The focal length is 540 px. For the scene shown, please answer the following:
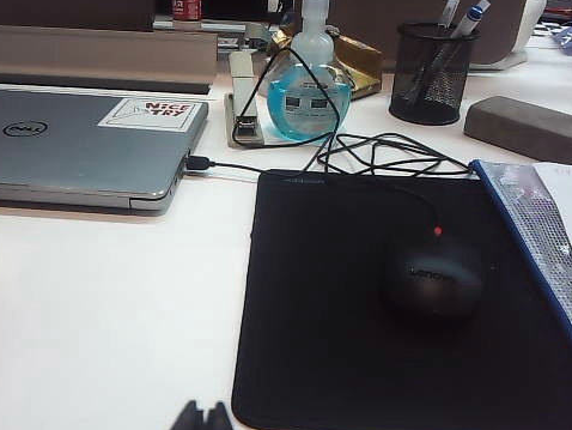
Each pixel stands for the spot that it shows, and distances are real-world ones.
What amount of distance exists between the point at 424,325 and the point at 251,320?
0.342 feet

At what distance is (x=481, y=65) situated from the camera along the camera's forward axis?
84.3cm

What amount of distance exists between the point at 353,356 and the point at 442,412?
0.05 meters

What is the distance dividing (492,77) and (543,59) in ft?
0.54

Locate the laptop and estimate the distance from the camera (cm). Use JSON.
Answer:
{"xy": [72, 143], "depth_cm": 49.7}

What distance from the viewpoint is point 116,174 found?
446 mm

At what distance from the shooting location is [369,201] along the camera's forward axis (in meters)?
0.47

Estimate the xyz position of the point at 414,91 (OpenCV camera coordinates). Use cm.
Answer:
(14.9, -14.3, 64.0)

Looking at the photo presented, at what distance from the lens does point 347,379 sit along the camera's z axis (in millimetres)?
295

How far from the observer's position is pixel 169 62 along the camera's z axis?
0.76m

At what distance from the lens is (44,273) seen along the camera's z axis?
36.2 centimetres

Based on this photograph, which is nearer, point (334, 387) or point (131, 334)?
point (334, 387)

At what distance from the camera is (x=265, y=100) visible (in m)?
0.69

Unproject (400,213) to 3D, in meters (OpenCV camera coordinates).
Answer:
(0.094, -0.001, 0.452)

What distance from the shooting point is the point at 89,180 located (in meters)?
0.43

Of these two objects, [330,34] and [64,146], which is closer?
[64,146]

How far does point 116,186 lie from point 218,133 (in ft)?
0.61

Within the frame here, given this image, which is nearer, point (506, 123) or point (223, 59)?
point (506, 123)
